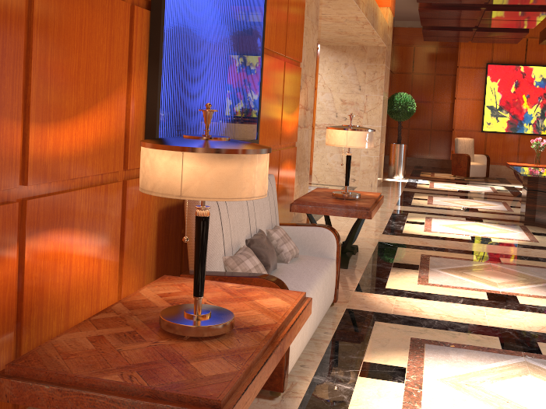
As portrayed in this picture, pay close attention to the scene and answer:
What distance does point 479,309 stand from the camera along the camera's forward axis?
5.24 m

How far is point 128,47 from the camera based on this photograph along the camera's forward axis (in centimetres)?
304

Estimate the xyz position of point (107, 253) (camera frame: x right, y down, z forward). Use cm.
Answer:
(-73, 21, 305)

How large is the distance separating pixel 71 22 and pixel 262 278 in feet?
4.90

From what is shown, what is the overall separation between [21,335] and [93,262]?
53 cm

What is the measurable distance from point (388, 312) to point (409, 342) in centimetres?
62

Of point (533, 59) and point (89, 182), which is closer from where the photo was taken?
point (89, 182)

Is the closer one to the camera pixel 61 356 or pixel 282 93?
pixel 61 356

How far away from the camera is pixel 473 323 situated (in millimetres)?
4872

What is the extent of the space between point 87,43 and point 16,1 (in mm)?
488

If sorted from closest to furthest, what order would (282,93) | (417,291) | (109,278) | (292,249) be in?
1. (109,278)
2. (292,249)
3. (417,291)
4. (282,93)

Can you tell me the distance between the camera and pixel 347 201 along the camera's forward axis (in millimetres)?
6354

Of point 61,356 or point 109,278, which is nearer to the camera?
point 61,356

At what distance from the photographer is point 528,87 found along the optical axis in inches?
669

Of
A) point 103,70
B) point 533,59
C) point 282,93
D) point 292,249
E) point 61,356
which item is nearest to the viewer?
point 61,356

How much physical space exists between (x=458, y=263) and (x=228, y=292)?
171 inches

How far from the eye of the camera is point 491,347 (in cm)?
439

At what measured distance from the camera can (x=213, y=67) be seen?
4052 millimetres

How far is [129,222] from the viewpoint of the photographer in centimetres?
324

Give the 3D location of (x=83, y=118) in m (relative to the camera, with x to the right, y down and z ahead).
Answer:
(-0.75, -0.34, 2.72)

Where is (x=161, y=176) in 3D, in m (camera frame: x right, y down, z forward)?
(-0.36, -0.09, 2.24)

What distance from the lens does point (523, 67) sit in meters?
17.0

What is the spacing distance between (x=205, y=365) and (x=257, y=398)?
1.35 metres
